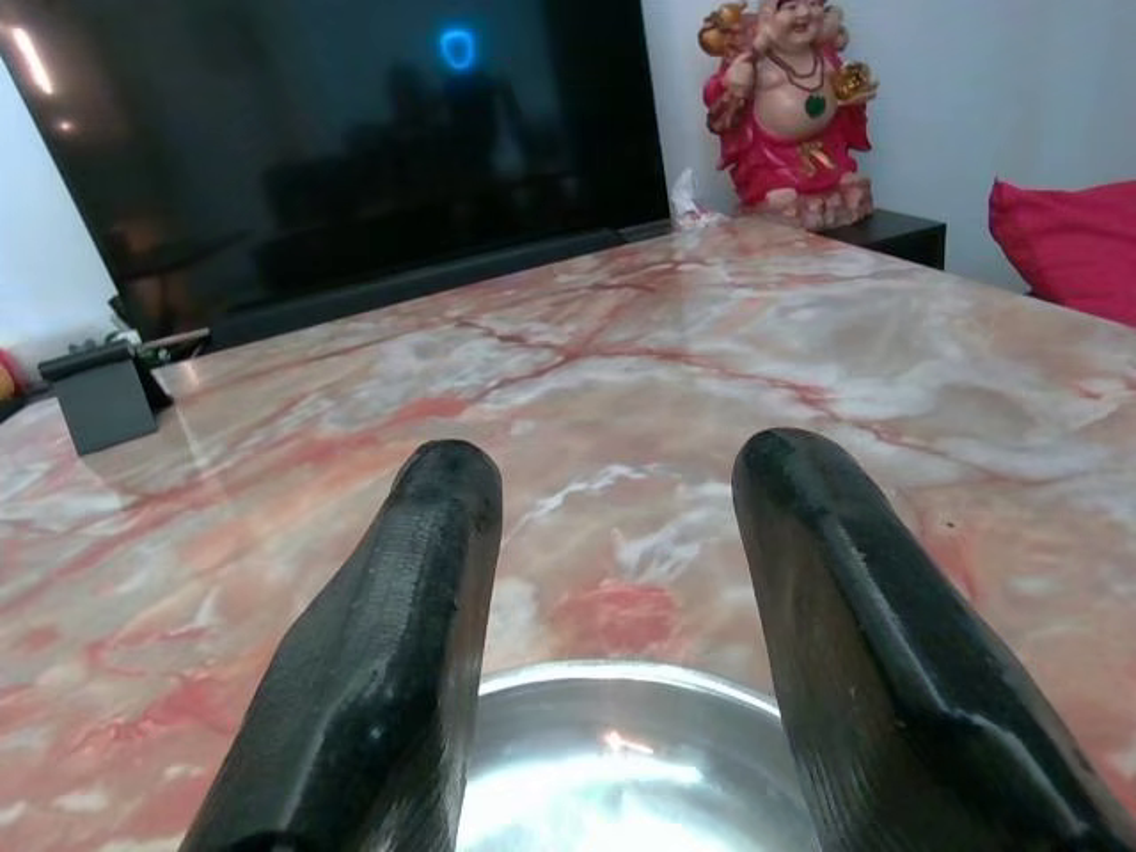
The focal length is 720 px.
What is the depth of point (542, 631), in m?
0.285
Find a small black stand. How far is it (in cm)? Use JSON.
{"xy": [112, 400], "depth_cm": 60.2}
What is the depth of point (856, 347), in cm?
46.9
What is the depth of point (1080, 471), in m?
0.309
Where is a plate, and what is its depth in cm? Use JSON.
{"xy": [597, 755], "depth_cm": 20.9}
